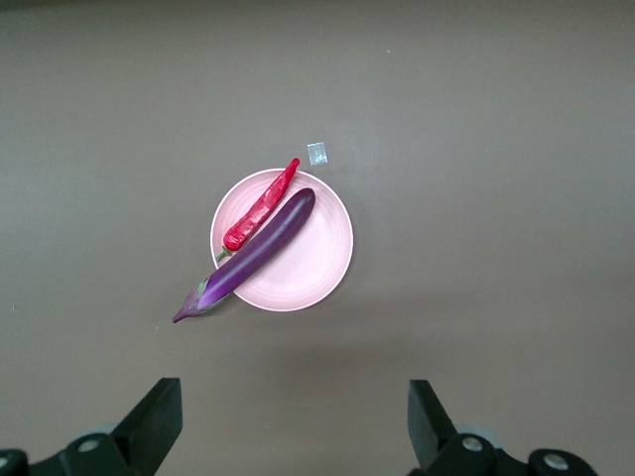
the eggplant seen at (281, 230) from gripper fingertips ... 349 mm
gap fingertips the pink plate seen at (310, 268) ... 382 mm
